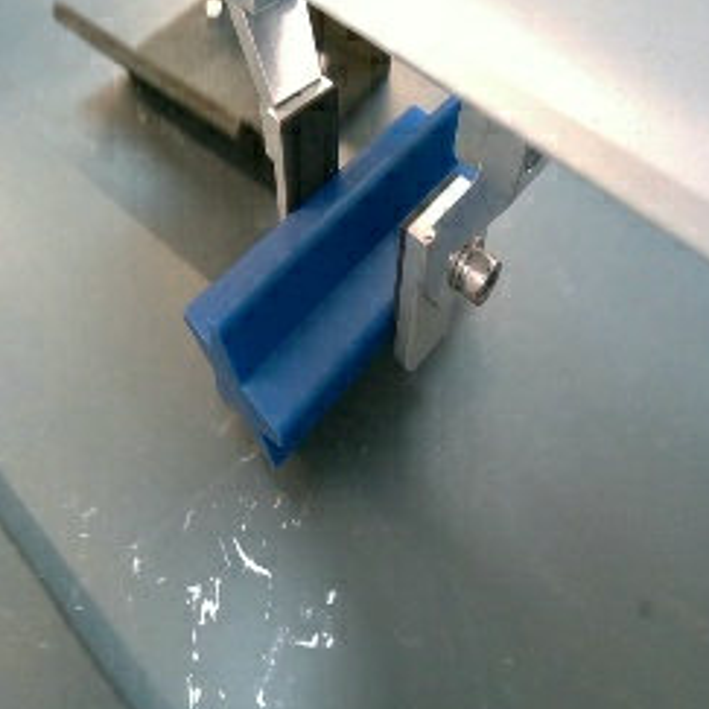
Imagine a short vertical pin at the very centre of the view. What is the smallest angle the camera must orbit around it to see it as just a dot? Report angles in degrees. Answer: Approximately 35 deg
